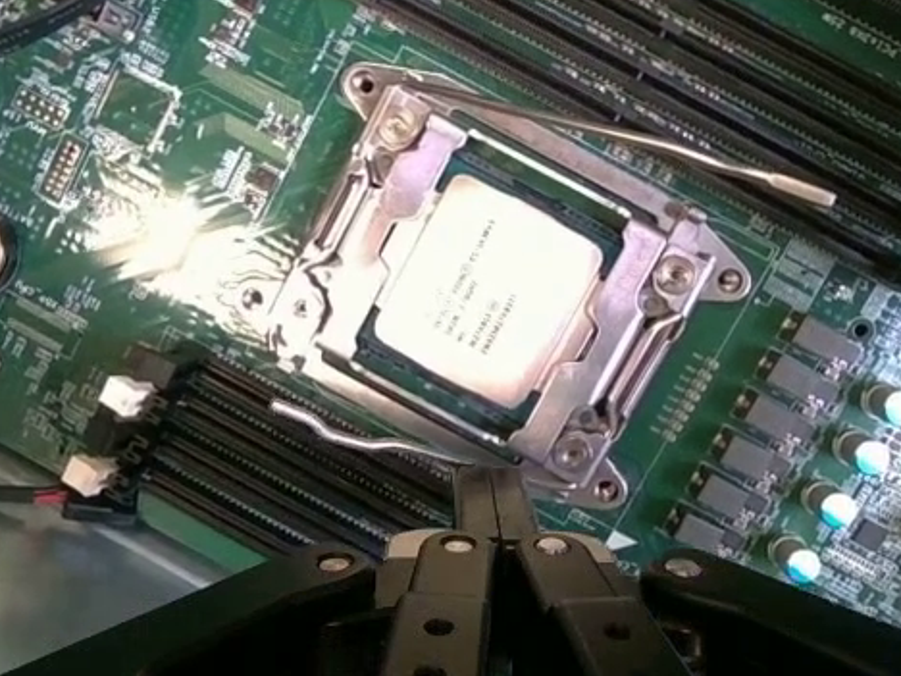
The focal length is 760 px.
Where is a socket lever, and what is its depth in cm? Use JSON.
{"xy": [720, 164], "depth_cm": 16.5}
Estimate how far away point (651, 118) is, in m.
0.165
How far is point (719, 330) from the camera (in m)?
0.171
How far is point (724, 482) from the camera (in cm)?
16.7
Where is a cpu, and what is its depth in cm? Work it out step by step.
Pixel: (480, 289)
Edge pixels: (436, 375), (536, 208)
Size in the image = √((536 − 436)² + (375 − 208)²) = 195 px
Real size ≈ 4.2 cm
Distance = focal length × real size ÷ size in the image = 760 × 4.2 ÷ 195 = 16.4 cm
